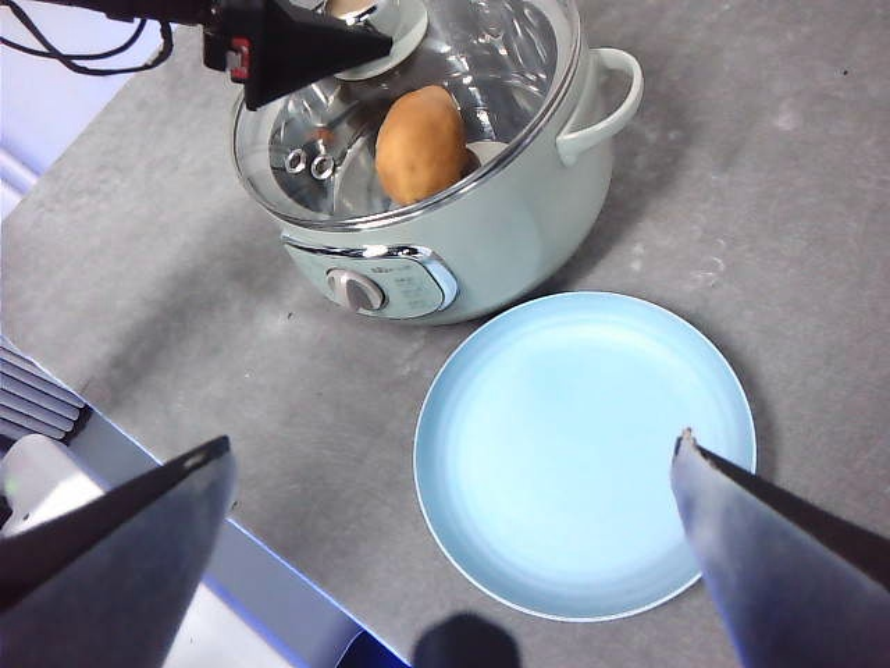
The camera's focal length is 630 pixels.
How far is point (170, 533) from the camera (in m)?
0.103
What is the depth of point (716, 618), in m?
0.328
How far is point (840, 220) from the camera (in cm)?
40.6
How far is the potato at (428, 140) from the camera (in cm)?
44.4
